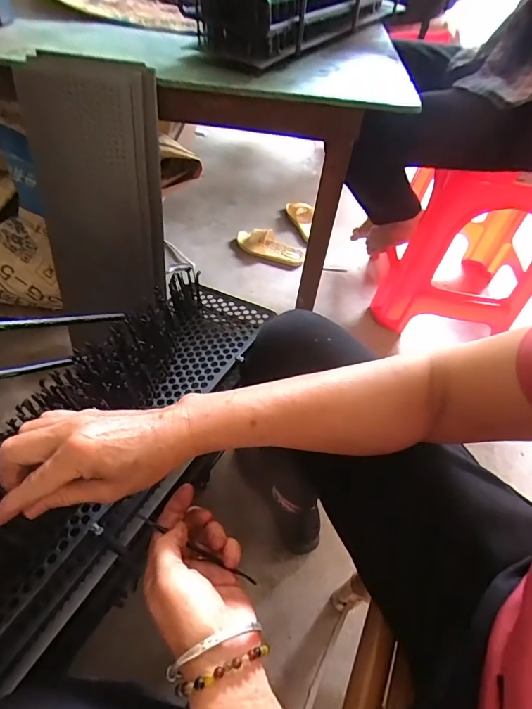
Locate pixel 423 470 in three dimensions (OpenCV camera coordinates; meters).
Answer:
(0.151, 0.111, 0.386)

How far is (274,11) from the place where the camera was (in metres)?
0.563

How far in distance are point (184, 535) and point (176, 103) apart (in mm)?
574

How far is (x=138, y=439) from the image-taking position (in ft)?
0.939

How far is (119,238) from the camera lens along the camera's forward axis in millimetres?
639

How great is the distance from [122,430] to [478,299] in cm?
101.1

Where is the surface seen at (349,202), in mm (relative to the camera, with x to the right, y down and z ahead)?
(271, -493, 1311)

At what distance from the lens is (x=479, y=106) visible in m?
0.701

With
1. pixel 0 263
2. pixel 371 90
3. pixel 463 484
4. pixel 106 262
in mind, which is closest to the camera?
pixel 463 484

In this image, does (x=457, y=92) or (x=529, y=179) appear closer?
(x=457, y=92)

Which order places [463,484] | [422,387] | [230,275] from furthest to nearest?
[230,275]
[463,484]
[422,387]

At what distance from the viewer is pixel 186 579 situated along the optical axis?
0.887 feet

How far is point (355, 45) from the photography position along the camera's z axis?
75.5 cm

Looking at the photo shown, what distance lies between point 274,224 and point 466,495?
1.281 m

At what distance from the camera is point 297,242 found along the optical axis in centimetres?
138.5

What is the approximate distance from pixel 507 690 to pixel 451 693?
0.322 feet

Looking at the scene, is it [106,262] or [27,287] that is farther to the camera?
[27,287]

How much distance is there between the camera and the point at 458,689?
12.80 inches

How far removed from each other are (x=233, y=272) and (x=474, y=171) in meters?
0.698

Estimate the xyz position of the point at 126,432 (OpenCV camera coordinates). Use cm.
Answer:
(-10.0, 5.6, 28.8)

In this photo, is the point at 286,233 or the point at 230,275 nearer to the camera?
the point at 230,275

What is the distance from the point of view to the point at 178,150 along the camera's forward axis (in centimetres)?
119.2

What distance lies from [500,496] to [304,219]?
125.3 centimetres
